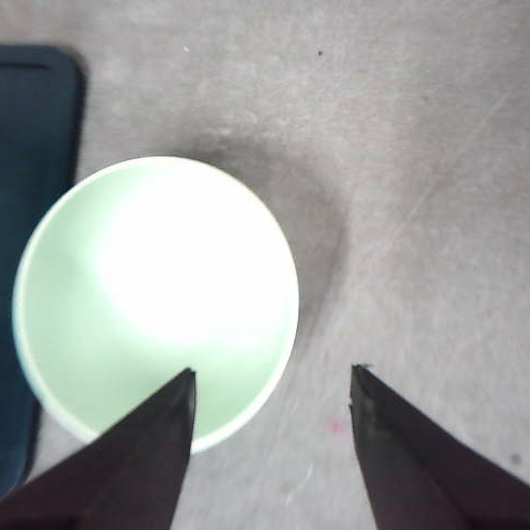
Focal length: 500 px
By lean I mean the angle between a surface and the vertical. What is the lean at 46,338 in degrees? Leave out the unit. 22
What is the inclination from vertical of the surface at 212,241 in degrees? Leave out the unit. 67
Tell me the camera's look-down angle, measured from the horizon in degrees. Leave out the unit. 80
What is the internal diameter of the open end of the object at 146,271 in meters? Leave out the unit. 0.129
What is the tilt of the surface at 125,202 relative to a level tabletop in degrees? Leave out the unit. 72
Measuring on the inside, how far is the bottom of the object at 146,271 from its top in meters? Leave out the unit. 0.052
